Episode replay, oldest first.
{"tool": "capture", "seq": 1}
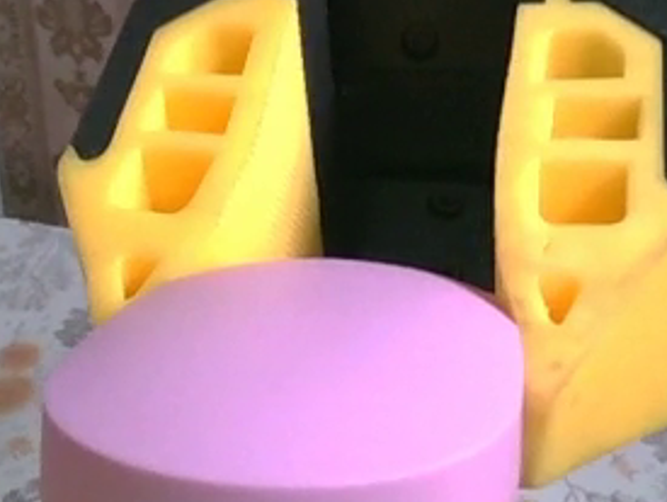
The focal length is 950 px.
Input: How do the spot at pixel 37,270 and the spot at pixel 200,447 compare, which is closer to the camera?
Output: spot at pixel 200,447
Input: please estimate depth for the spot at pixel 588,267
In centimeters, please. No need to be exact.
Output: 10
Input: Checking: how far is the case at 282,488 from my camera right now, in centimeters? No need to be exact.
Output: 6
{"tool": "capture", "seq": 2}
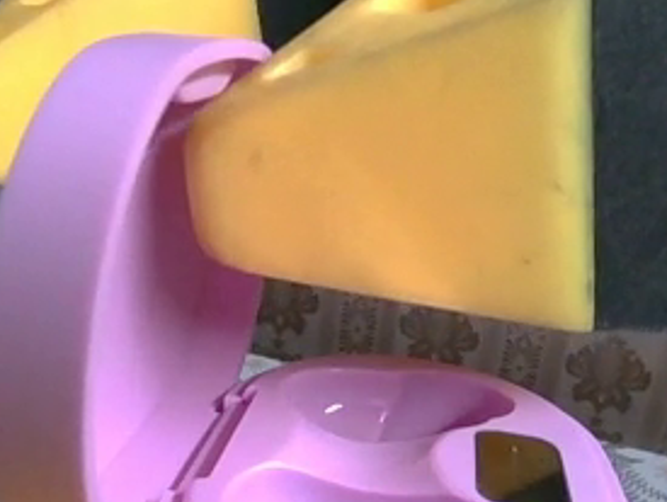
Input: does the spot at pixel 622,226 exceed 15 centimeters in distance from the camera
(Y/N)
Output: N
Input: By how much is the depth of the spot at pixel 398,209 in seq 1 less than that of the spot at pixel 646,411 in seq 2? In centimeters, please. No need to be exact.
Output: 58
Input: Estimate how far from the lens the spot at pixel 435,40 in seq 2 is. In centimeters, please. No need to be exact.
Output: 8
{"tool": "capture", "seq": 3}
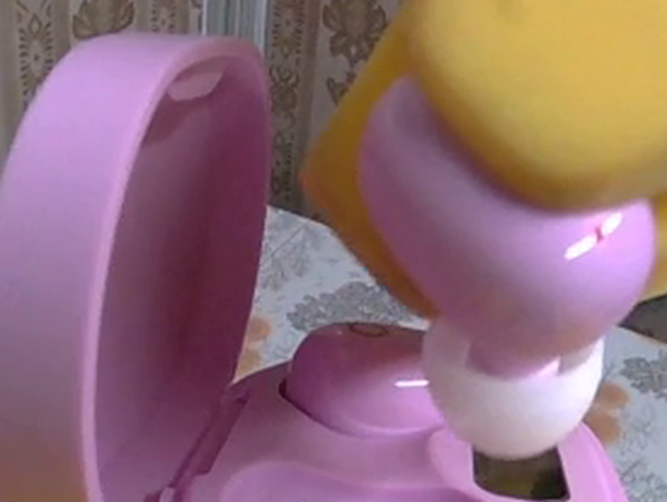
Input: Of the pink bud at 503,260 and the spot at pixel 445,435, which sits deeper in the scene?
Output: spot at pixel 445,435
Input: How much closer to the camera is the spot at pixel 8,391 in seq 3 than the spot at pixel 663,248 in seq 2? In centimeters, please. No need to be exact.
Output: 3
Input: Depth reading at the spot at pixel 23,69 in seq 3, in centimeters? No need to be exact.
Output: 68
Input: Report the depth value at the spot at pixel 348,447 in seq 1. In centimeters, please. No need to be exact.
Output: 7
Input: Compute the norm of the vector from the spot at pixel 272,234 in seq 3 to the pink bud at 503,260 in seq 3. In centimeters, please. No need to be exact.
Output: 75
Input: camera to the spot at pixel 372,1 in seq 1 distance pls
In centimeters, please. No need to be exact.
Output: 15
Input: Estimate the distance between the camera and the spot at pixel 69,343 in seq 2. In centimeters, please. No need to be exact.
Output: 7
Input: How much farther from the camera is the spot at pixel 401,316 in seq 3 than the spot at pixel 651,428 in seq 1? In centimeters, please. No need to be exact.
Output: 59
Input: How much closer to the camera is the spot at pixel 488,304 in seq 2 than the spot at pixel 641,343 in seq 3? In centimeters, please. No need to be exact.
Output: 60
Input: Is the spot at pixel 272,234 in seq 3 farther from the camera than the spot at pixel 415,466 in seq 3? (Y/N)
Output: Y
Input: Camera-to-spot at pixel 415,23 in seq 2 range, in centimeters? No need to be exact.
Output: 9
